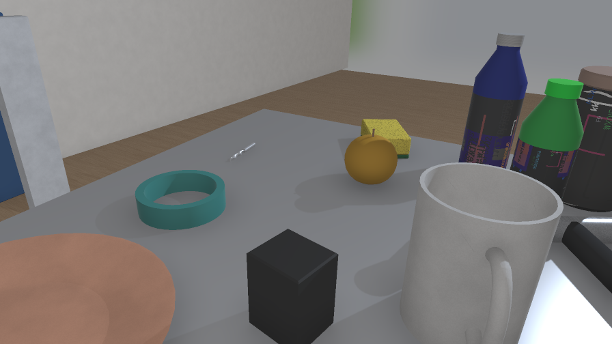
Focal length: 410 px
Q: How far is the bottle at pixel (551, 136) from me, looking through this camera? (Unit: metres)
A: Around 0.391 m
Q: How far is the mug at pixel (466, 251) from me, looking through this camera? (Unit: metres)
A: Around 0.244 m
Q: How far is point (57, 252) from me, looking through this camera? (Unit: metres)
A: Around 0.351 m
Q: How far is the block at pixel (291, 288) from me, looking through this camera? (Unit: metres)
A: Around 0.254 m
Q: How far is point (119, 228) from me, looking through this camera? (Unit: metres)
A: Around 0.412 m
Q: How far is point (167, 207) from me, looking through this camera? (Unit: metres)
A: Around 0.405 m
